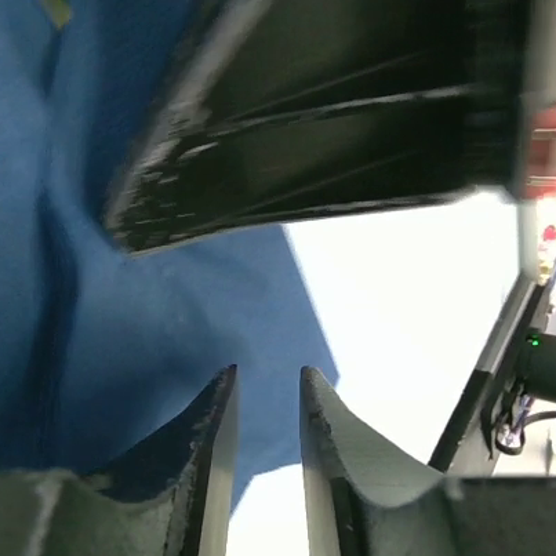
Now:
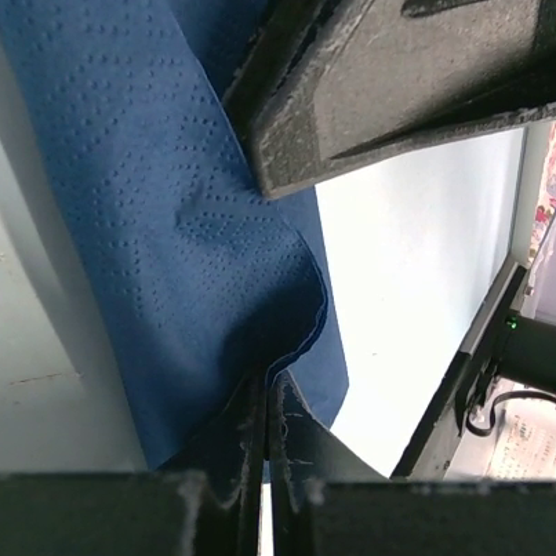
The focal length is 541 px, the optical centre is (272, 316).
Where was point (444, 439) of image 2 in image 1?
[474, 460]
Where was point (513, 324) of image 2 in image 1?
[535, 342]
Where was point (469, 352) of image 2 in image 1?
[490, 371]
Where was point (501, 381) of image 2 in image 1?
[532, 402]
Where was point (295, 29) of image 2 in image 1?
moved
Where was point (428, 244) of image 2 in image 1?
[417, 257]
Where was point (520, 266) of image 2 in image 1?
[538, 285]
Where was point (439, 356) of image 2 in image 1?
[452, 372]
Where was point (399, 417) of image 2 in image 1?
[412, 430]
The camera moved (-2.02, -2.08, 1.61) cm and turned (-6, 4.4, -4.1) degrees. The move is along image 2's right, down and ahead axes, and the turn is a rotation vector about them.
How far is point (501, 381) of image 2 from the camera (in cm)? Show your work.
Same point in image 1: (532, 402)
Lens distortion: small
Corrected for the turn = (532, 402) rotated by (6, -4.4, 4.1) degrees = (475, 359)
Disparity in x = 475 - 501 = -26 px
Pixels from centre = 475 - 272 = 203 px
Depth = (focal length × move right - pixels from centre × move ahead) / disparity = (541 × (-2.02) - 203 × 1.61) / (-26) = (-1092.82 - 326.83) / (-26) = -1419.65 / (-26) = 54.6 cm
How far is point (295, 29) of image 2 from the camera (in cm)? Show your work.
Same point in image 1: it moved, so can't triangulate
Depth ≈ 9.2 cm
